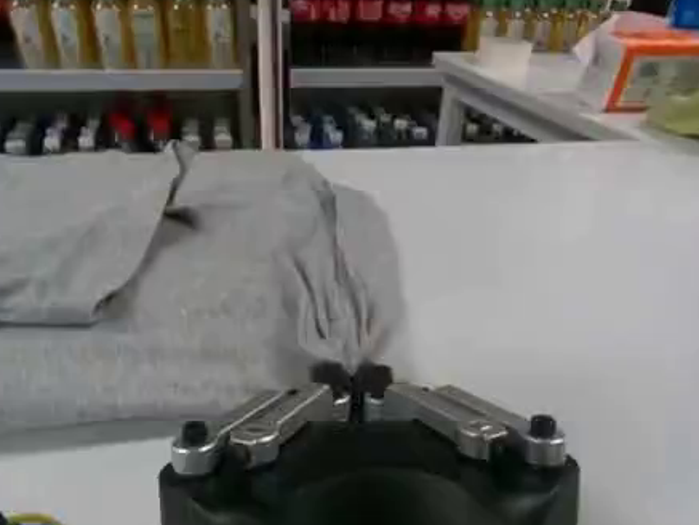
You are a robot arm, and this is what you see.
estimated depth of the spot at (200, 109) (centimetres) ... 118.2
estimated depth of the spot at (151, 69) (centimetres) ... 106.4
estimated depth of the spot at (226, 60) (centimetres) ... 110.7
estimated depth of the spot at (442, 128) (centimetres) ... 115.4
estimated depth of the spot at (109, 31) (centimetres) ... 102.0
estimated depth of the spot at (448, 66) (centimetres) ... 104.5
